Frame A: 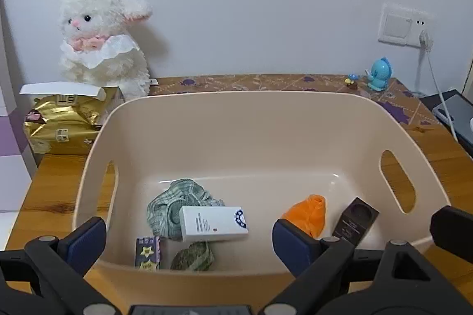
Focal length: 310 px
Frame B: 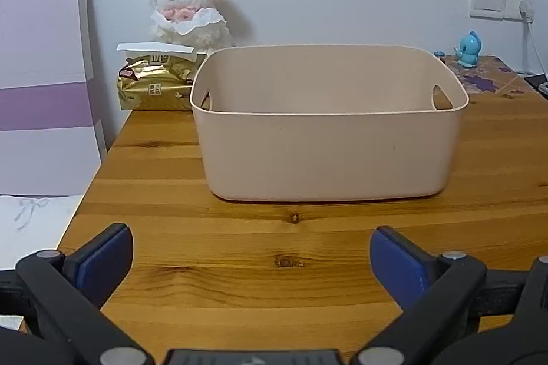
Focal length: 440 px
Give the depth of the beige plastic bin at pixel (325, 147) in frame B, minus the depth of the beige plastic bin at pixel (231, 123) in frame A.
7.9 centimetres.
